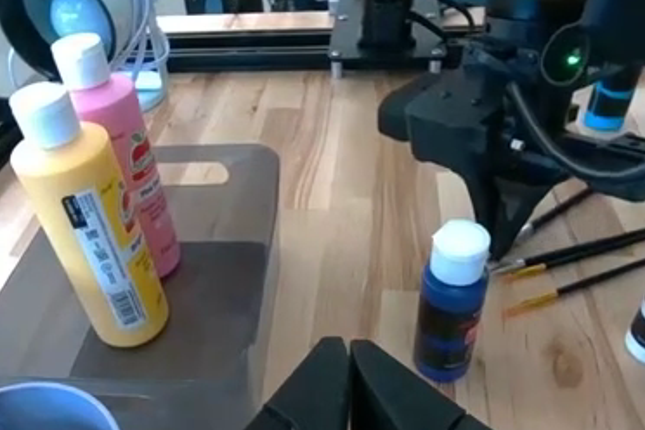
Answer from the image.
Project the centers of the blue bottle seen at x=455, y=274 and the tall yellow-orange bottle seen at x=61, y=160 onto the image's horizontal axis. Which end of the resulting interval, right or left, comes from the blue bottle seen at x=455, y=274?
right
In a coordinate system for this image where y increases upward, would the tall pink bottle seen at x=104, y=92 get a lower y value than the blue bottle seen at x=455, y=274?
no
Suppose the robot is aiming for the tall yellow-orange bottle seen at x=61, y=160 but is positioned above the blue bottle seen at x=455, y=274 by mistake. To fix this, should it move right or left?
left
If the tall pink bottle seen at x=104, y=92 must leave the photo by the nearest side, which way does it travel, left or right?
left
